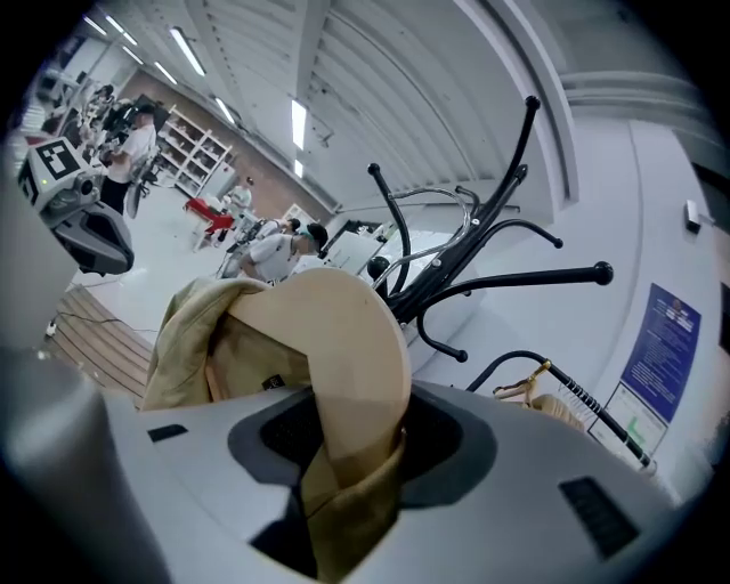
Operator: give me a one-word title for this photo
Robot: workshop
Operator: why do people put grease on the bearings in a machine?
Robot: it cuts down friction and wear so the parts turn smoothly.
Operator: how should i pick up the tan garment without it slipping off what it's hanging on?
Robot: lift it by the hanger, keeping it level
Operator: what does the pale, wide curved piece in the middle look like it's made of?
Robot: it looks like smooth, light-coloured wood.
Operator: Is the point at pixel column 253, row 357 further back in the scene than the point at pixel column 514, row 281? True or false?
Robot: false
